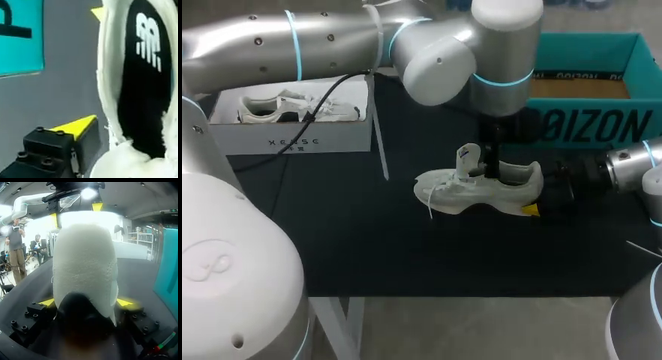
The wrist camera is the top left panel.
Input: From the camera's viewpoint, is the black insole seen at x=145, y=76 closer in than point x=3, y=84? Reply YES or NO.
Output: YES
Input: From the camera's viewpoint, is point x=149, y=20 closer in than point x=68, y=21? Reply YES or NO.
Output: YES
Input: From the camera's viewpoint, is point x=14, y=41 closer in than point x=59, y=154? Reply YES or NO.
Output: NO
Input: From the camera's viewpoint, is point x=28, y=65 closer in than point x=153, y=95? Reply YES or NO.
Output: NO
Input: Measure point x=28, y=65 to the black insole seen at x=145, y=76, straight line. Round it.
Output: 17 centimeters
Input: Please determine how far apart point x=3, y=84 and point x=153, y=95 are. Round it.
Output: 29 centimeters
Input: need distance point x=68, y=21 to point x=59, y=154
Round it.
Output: 24 centimeters
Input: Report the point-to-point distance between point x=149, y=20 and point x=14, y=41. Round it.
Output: 18 centimeters
